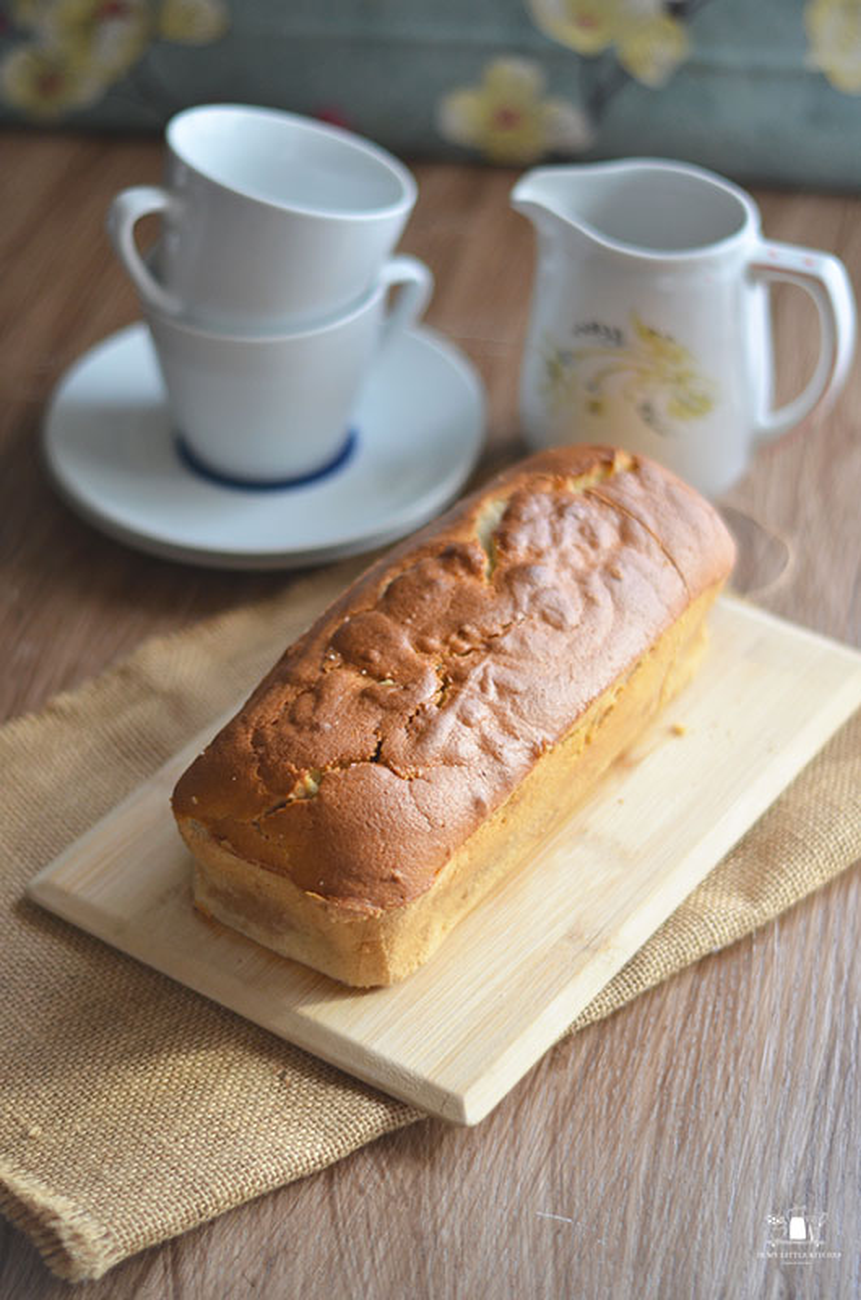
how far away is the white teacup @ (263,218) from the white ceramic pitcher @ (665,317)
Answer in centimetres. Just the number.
14
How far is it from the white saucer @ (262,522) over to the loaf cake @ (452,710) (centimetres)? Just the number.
17
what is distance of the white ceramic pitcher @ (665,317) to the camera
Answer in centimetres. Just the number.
71
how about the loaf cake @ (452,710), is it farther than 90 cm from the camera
nope
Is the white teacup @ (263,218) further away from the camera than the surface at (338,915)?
yep
